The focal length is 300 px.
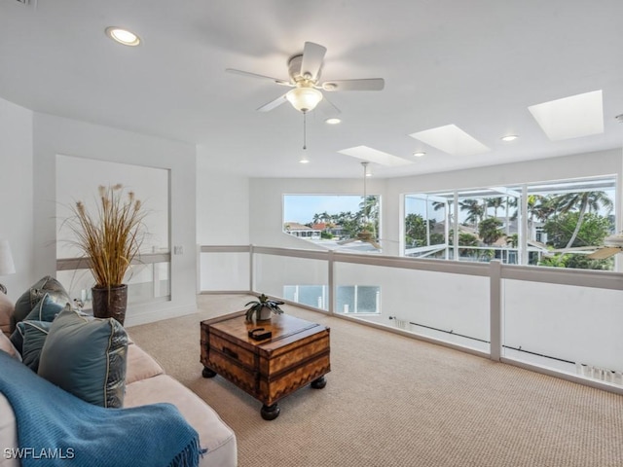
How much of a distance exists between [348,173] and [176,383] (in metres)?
5.78

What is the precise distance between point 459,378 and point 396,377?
53 cm

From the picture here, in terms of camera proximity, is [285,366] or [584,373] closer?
[285,366]

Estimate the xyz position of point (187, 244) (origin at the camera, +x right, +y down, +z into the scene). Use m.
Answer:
(-1.79, 0.16, 4.36)

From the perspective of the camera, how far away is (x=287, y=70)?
2.31 m

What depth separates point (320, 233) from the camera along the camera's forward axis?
7562 mm

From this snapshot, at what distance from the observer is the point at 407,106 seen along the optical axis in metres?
3.01

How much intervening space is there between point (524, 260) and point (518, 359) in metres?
3.42

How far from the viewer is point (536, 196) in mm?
5465

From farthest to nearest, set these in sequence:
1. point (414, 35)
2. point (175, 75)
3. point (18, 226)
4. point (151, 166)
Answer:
point (151, 166)
point (18, 226)
point (175, 75)
point (414, 35)

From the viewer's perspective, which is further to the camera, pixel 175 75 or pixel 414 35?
pixel 175 75

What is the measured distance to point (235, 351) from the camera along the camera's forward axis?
7.35 ft

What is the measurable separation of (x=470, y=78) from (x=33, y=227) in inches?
174

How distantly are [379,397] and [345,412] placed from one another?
33cm

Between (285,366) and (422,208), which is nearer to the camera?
(285,366)

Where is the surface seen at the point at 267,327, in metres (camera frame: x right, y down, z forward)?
(-0.35, 0.75, 2.42)

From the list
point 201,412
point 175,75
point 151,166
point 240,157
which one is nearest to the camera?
point 201,412

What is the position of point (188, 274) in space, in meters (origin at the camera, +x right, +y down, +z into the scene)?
(-1.79, 0.60, 4.39)

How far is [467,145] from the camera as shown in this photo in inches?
188

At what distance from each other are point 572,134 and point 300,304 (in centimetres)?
440

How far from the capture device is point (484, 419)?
2.01 metres

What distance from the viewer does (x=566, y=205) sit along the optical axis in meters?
5.19

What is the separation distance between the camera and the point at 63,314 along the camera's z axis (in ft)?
4.66
